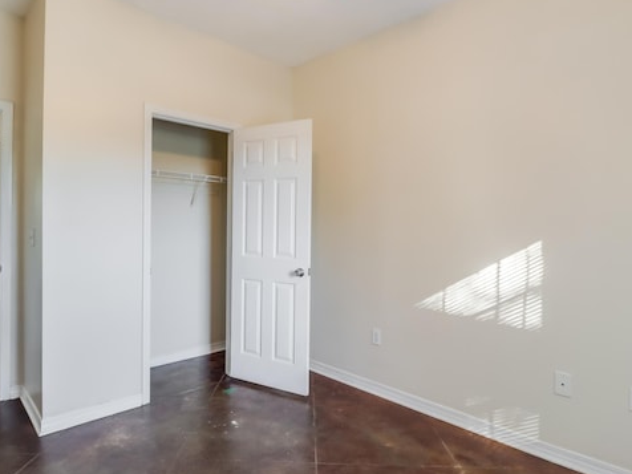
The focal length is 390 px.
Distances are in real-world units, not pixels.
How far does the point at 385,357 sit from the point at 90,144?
2.51 metres

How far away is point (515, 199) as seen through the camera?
2370 millimetres

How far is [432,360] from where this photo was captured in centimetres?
272

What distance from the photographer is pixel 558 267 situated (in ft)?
7.25

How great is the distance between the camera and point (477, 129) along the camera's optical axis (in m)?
2.53

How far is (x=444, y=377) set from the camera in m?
2.66

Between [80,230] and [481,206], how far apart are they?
2.50 meters

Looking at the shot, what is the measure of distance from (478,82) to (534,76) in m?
0.31

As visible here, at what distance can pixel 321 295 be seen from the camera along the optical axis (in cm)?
341

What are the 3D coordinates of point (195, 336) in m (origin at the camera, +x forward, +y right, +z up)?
(3.70, -1.16, -0.96)

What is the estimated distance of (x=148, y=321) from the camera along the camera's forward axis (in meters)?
2.71

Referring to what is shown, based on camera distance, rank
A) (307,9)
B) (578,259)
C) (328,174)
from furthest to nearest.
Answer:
(328,174) > (307,9) > (578,259)

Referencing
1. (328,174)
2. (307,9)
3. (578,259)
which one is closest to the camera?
(578,259)

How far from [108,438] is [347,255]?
2.05 m

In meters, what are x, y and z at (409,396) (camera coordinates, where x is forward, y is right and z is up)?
(2.82, 0.65, -1.13)

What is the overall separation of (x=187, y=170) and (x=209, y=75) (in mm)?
920

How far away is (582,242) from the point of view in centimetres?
213

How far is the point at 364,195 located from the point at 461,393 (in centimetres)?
153

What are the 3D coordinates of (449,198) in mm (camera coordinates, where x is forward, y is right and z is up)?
(2645, 865, 250)

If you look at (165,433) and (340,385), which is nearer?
(165,433)

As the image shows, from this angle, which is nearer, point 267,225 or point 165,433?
point 165,433

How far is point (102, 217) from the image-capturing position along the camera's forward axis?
97.7 inches

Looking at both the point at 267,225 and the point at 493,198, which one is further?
the point at 267,225
